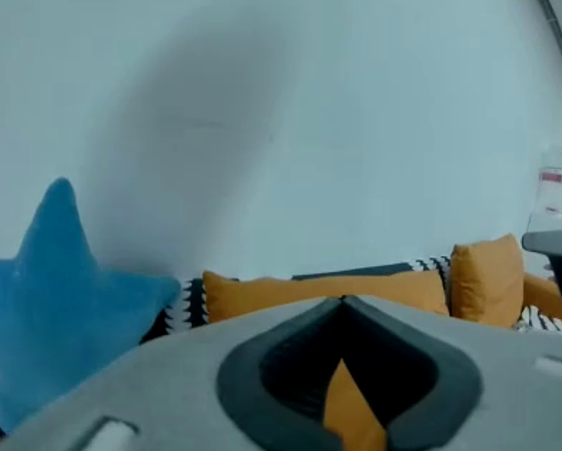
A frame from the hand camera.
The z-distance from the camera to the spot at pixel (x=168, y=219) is 0.394 m.
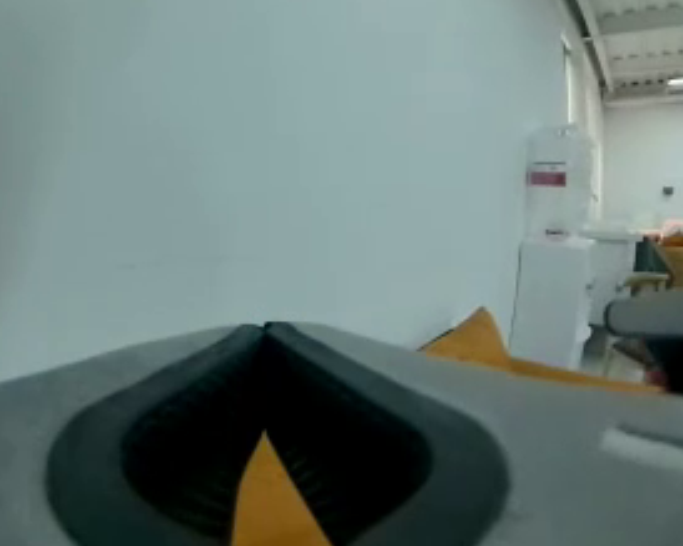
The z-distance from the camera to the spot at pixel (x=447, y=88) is 0.912 m.
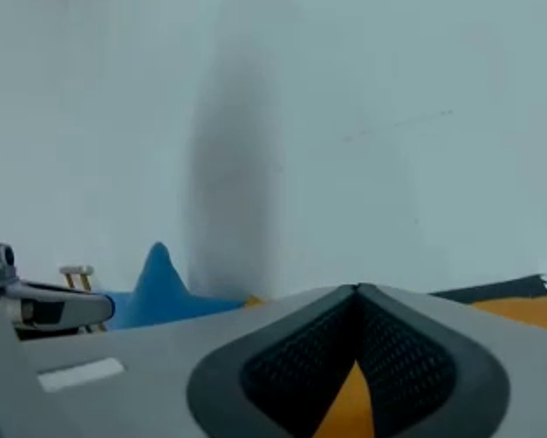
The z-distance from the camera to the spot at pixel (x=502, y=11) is 0.214 m.
